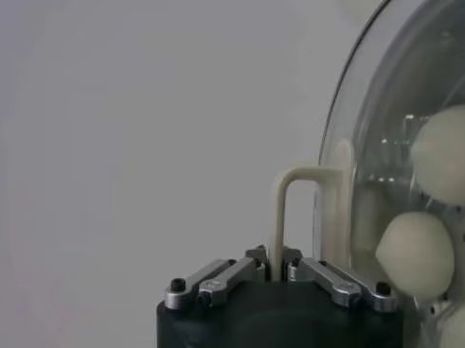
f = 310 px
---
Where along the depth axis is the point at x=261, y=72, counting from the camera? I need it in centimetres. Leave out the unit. 50.5
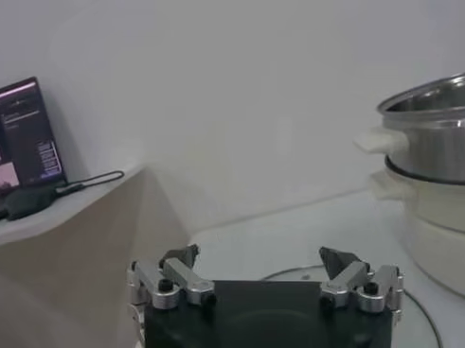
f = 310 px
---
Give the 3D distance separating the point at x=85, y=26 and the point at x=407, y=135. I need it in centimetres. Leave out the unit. 70.0
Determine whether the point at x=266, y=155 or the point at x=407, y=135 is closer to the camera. point at x=407, y=135
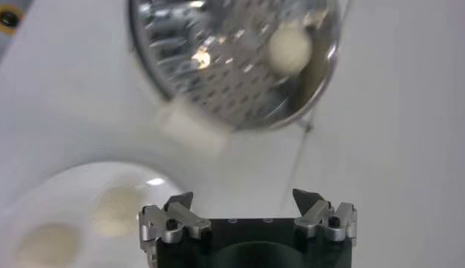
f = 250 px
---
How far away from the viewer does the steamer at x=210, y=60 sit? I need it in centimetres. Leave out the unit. 35.8
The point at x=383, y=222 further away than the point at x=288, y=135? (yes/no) yes
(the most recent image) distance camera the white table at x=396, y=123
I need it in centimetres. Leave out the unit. 79.4
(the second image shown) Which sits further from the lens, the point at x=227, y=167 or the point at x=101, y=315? point at x=101, y=315
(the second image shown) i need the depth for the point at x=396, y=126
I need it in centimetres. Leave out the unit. 34.3
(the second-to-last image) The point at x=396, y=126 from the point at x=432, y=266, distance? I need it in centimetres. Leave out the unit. 17.9
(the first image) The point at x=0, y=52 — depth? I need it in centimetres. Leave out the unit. 51.6
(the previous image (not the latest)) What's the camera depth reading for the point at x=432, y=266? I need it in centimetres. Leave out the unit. 36.8
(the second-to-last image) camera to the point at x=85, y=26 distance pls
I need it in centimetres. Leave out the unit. 70.5
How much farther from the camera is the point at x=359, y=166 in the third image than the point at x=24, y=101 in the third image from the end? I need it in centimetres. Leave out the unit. 20.9
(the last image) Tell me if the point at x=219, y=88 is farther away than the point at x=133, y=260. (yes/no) no
